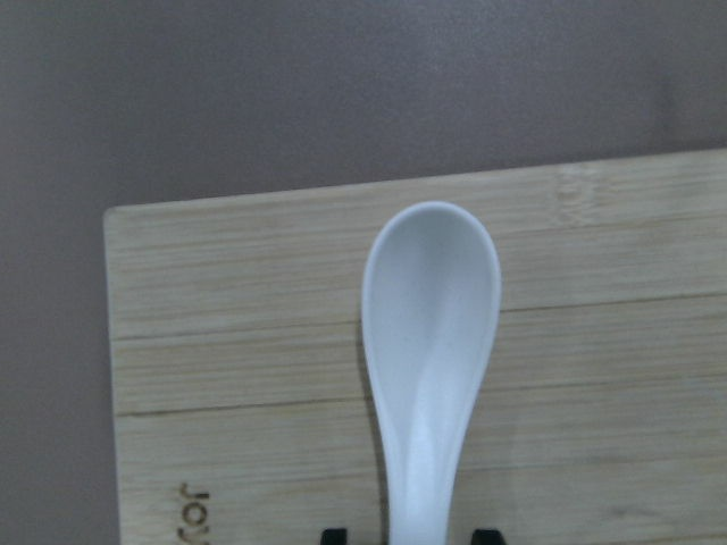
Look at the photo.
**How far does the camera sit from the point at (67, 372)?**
17.4 cm

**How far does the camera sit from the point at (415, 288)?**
14.7 cm

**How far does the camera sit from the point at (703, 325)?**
15.0 cm

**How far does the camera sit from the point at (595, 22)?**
17.0 cm

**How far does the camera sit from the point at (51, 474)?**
17.3 cm

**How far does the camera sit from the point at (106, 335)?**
17.4 cm

